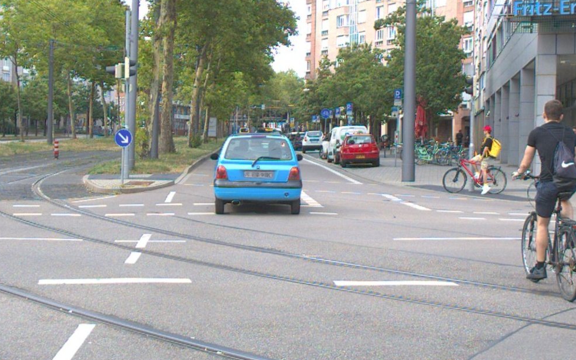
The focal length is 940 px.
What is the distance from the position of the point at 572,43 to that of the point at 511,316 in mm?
22425

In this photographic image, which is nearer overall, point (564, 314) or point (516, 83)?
point (564, 314)

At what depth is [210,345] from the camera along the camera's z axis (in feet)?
23.3

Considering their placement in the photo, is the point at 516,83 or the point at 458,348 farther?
the point at 516,83

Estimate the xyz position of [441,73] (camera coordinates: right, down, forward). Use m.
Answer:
(9.41, -6.28, 58.08)

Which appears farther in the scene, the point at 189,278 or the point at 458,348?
the point at 189,278

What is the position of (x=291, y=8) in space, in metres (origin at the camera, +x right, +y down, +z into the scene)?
(0.25, -10.89, 62.40)

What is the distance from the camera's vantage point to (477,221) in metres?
17.3

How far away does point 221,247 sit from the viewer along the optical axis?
12.8m

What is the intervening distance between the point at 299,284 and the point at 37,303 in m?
2.74

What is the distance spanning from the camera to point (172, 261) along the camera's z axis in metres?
11.3

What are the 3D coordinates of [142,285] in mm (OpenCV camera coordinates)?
(-1466, 1017, 9474)

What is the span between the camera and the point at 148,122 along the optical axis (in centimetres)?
3375

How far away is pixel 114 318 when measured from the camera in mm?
7941

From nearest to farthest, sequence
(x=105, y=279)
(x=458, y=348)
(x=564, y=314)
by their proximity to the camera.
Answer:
(x=458, y=348) < (x=564, y=314) < (x=105, y=279)

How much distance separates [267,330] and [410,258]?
4.57m

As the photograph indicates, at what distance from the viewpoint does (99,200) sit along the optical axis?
20.1 m

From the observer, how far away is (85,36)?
75835mm

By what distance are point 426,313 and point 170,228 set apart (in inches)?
292

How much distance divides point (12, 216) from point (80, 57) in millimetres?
62820

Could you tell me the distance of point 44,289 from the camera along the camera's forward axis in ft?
30.1

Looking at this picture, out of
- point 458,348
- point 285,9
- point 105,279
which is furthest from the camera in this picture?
point 285,9

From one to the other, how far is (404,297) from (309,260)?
2636mm
